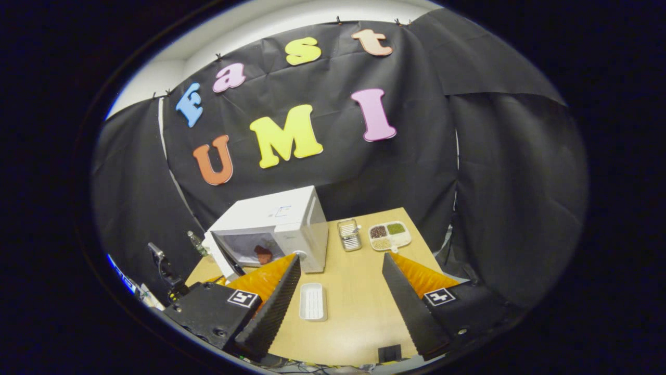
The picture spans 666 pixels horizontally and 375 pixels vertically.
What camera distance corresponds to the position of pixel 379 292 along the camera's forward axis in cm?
39.4

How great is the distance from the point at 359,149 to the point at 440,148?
47.3 cm

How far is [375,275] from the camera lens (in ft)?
1.53

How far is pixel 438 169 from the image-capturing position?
0.83 m

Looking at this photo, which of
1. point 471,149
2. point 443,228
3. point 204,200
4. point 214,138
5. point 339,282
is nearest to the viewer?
point 339,282

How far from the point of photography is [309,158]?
0.85 meters

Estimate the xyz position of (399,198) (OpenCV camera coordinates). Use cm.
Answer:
(36.6, 4.3, 91.3)

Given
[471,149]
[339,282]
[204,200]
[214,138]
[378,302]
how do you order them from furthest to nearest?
[204,200] > [214,138] > [471,149] > [339,282] > [378,302]

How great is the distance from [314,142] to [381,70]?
601 millimetres

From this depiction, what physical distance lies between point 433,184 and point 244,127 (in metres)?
1.15

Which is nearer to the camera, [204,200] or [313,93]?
[313,93]

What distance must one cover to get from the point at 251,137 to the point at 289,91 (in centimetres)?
35.4

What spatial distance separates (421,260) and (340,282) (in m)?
0.28

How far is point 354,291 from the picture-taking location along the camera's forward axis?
1.377 ft

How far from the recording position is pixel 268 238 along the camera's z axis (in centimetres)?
66.8

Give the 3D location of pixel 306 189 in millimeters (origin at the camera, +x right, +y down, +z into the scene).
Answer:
(-120, -8, 677)

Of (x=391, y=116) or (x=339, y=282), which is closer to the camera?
(x=339, y=282)

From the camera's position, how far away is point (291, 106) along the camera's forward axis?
759 mm

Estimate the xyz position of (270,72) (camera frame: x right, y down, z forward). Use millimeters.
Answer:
(-365, -758, 650)

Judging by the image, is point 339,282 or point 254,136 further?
point 254,136

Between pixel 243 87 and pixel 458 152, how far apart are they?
133.6 centimetres

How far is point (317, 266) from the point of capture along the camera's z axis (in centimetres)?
50.0

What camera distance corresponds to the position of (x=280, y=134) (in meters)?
0.81
